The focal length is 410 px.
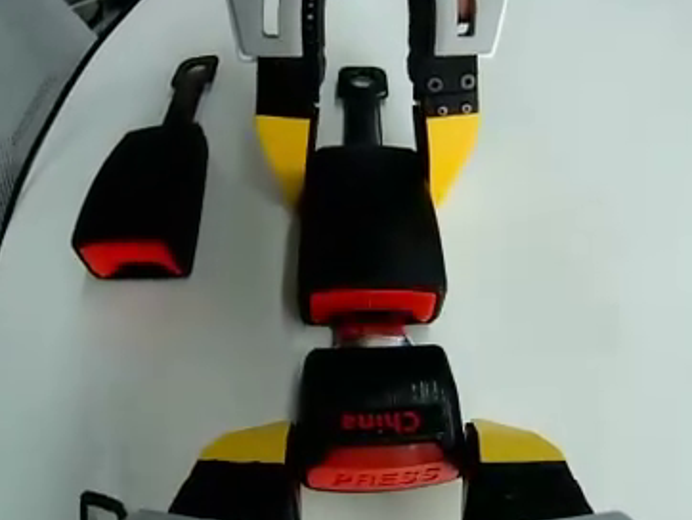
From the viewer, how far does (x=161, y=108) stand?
0.22 m

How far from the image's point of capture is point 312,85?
0.13 meters

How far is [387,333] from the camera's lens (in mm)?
137

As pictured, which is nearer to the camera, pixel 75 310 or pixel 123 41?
pixel 75 310

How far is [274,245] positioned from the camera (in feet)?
0.56

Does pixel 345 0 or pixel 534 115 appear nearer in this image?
pixel 534 115

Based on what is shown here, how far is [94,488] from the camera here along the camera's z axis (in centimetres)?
11.7

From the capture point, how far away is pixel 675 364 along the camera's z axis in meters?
0.14

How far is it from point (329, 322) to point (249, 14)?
112 millimetres

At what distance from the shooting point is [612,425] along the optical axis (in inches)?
5.22

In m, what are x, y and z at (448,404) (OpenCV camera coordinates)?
(0.031, 0.044, 0.115)

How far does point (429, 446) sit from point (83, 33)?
0.38 metres

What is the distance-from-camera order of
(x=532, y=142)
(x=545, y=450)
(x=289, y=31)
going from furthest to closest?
(x=532, y=142)
(x=289, y=31)
(x=545, y=450)

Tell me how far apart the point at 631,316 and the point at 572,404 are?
5.8 centimetres

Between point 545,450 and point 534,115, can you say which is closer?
point 545,450

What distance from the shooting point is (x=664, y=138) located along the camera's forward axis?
22.2cm

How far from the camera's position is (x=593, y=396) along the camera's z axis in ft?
0.46

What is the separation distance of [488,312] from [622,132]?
7.13 inches

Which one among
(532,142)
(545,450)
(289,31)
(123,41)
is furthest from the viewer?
(123,41)

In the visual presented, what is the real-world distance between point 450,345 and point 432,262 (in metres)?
0.04

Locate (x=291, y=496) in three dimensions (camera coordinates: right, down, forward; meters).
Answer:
(-0.013, 0.052, 0.079)

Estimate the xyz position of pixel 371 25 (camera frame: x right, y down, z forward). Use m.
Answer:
(0.017, -0.170, 0.259)

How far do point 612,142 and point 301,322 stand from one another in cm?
22.5
